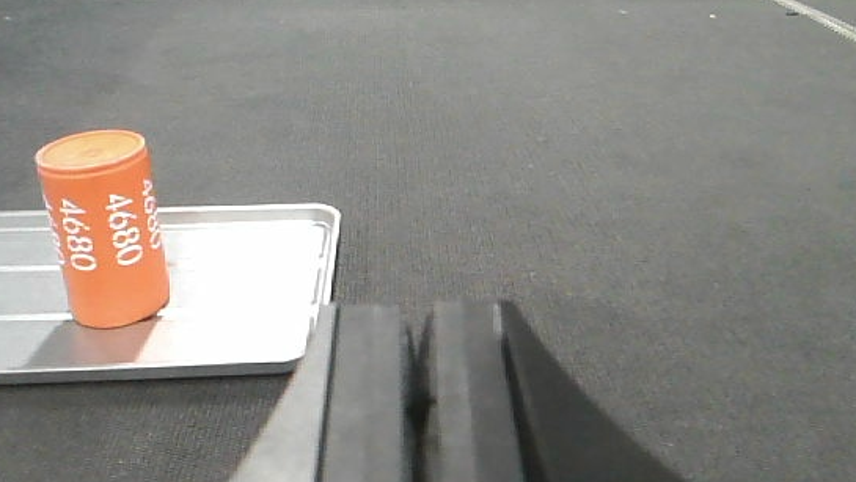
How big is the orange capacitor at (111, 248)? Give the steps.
True size: about 9.1 cm
Edges: (87, 133), (128, 324)
Apparent size = sqrt((128 - 87)^2 + (324 - 133)^2) = 195 px
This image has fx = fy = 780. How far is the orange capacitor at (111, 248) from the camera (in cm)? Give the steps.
Distance = focal length * true size / apparent size = 780 * 9.1 / 195 = 36.4 cm
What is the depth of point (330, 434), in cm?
8.4
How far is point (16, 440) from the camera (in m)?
0.295
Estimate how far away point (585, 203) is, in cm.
46.8
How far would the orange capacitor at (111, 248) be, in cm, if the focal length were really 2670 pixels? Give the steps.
Distance = focal length * true size / apparent size = 2670 * 9.1 / 195 = 124.6 cm
